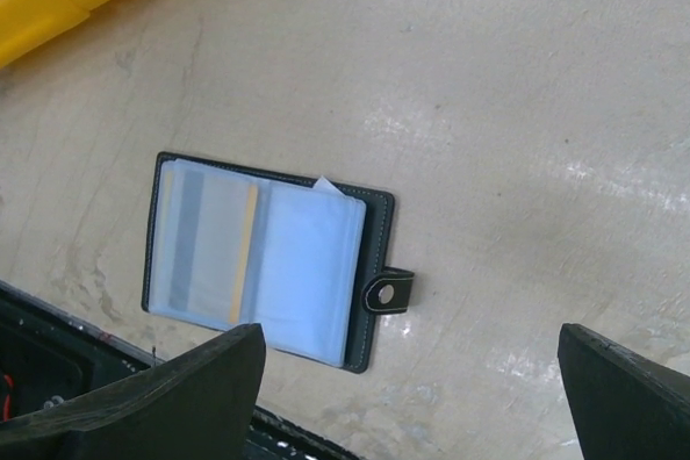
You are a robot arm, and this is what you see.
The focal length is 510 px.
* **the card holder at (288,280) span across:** 9.1 centimeters.
